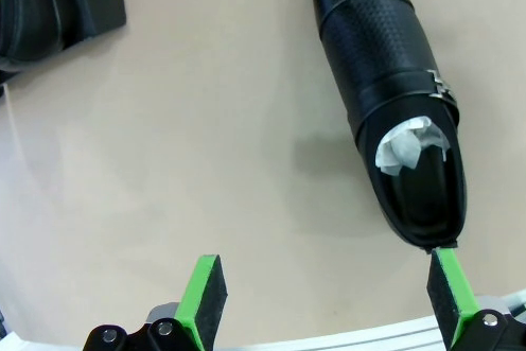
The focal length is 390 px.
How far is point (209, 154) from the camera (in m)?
0.374
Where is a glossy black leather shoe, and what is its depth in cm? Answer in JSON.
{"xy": [402, 110], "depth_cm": 25.8}
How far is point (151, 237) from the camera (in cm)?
39.9
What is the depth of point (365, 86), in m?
0.280
